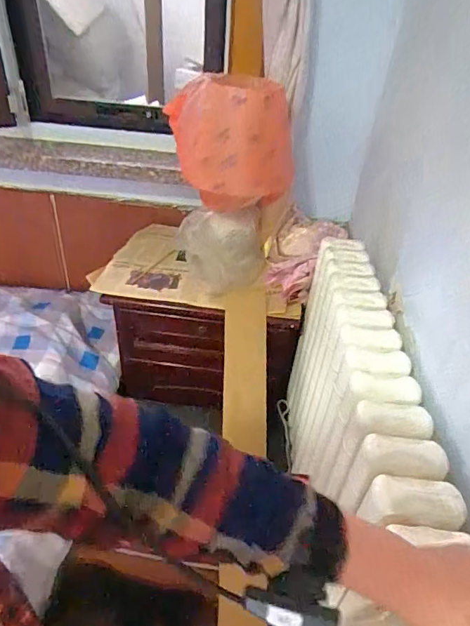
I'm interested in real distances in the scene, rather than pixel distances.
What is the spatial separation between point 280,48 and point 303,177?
1.287ft

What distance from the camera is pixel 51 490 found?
23.3 cm

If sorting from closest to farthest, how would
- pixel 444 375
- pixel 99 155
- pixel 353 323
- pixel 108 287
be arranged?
1. pixel 444 375
2. pixel 353 323
3. pixel 108 287
4. pixel 99 155

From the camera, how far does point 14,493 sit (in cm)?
21.7

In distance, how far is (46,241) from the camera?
5.593ft

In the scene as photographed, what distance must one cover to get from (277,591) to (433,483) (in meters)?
0.25

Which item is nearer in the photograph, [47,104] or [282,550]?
[282,550]

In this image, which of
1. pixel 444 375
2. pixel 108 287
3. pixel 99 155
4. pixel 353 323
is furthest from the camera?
pixel 99 155

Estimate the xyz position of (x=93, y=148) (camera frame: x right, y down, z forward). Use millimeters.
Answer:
(-405, -460, 1333)

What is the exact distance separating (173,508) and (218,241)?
3.232 ft

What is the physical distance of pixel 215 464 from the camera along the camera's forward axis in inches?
11.93

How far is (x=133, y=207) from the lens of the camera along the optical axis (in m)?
1.56

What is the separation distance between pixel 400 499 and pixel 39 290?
133.9 centimetres

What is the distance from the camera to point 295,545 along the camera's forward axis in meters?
0.30

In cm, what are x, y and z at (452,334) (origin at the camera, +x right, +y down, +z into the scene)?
(32.9, 3.6, 67.2)

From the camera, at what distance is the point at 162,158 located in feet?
4.40

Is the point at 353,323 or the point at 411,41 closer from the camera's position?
the point at 353,323

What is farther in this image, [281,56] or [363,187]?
[363,187]

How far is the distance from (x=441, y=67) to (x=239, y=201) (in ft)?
2.36

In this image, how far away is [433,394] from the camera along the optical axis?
64.7 cm

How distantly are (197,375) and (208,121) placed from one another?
0.61 meters

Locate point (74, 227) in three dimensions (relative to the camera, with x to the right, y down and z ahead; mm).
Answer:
(-585, -301, 1669)

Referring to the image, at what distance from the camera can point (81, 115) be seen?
51.74 inches
